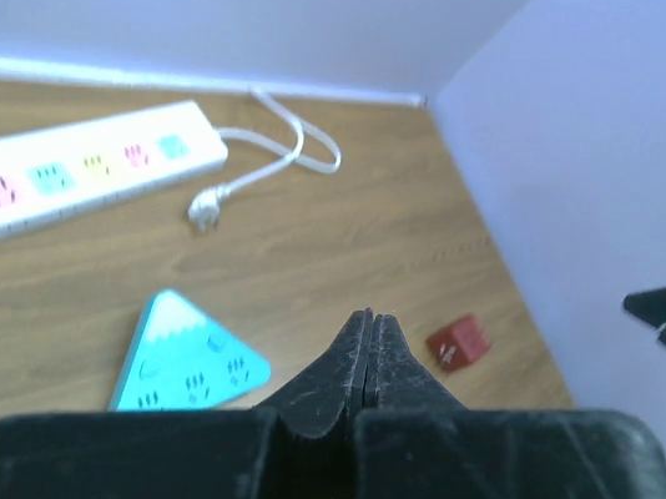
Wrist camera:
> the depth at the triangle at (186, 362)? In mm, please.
The camera is 441 mm from the triangle at (186, 362).
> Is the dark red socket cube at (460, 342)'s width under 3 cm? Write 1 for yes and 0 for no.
0
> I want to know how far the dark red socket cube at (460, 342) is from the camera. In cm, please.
Its depth is about 63.8 cm.
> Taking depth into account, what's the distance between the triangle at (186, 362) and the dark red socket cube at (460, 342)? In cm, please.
Around 33.9 cm.
